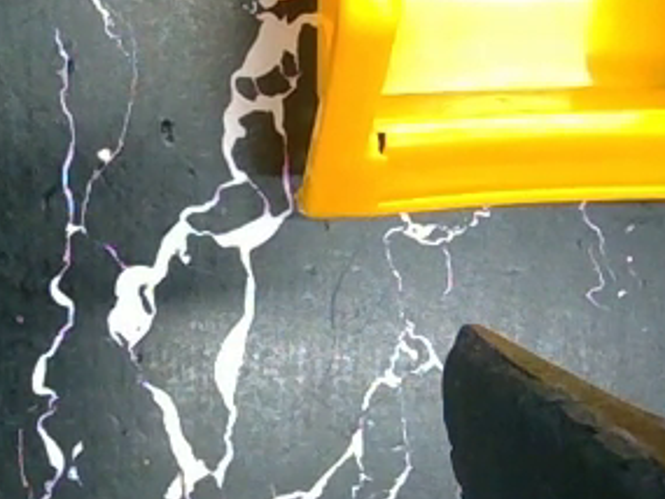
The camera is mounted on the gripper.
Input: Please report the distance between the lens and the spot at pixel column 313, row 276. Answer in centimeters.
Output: Estimated at 25.8 cm.
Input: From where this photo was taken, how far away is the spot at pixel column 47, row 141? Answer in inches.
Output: The spot at pixel column 47, row 141 sits about 9.4 in away.
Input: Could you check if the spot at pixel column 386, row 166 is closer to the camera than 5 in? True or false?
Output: false
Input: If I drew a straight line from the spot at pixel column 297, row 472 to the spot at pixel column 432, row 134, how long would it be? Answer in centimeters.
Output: approx 10.1 cm
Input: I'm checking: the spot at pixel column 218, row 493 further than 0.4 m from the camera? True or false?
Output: false
